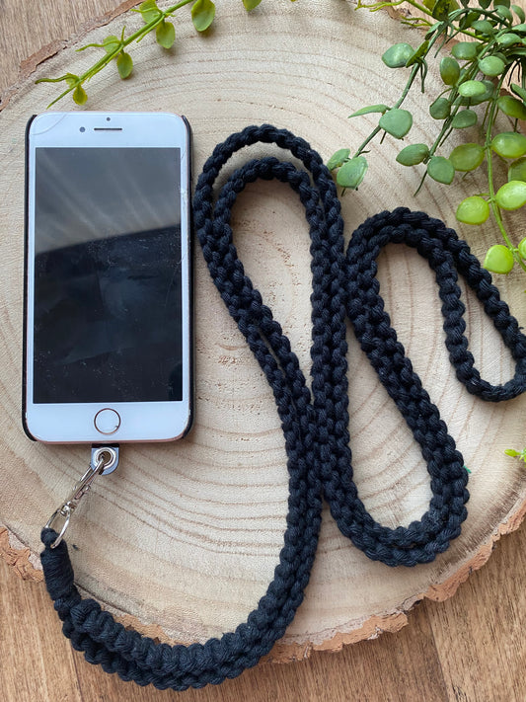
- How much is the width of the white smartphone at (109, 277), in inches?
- Probably around 2.7 in.
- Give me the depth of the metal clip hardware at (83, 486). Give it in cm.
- Maybe 35.9 cm.
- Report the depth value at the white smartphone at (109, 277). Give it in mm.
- It's 366 mm away.
